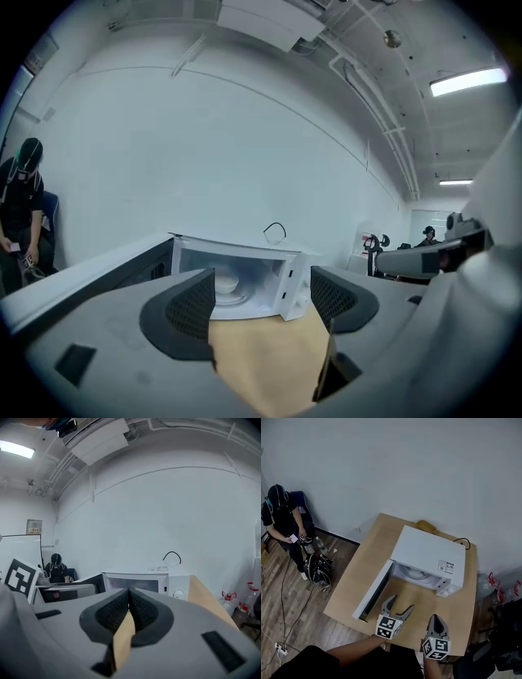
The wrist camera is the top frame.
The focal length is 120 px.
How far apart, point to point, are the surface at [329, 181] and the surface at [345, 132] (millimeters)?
About 827 millimeters.
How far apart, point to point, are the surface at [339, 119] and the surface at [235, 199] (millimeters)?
About 1659 millimeters.
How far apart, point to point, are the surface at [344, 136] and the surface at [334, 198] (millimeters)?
About 849 millimeters.
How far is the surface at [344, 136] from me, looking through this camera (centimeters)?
About 123.4 centimeters.
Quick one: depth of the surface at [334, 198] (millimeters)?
About 1134 millimeters.
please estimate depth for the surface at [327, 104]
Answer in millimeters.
About 1141 millimeters.
